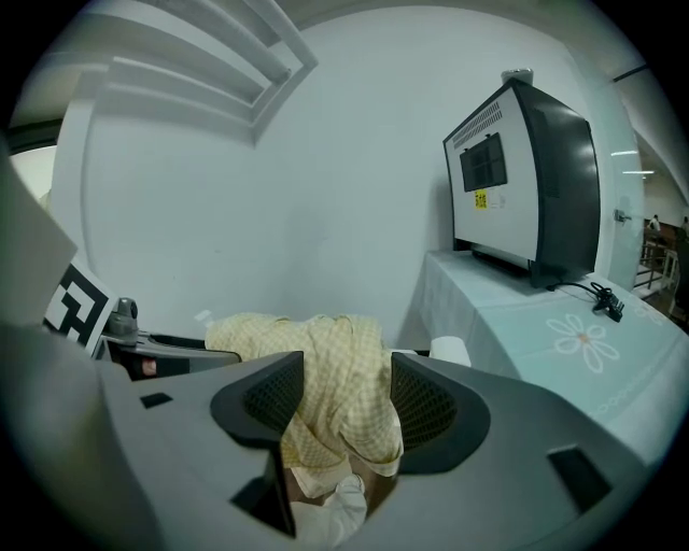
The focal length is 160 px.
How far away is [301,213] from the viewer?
0.885 meters

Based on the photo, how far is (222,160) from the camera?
0.645 metres

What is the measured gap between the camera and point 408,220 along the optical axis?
0.745 metres

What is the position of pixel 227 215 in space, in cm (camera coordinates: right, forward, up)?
(-60.4, 71.5, 30.9)

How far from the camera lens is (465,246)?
1.836 feet

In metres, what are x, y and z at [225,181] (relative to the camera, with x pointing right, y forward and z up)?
(-0.631, 0.684, 0.502)

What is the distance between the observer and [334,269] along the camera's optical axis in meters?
0.942

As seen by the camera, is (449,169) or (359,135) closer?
(449,169)

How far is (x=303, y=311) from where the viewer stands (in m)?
1.103

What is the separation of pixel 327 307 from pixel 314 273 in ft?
0.769

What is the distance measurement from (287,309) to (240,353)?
1.066 metres

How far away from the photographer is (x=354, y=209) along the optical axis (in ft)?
2.631

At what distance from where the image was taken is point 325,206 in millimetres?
837

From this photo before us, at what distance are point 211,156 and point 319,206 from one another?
649 millimetres

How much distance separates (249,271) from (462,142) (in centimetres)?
111.3

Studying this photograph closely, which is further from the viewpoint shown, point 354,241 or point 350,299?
point 350,299

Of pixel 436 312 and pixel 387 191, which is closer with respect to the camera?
pixel 436 312

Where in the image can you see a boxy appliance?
[528,183]
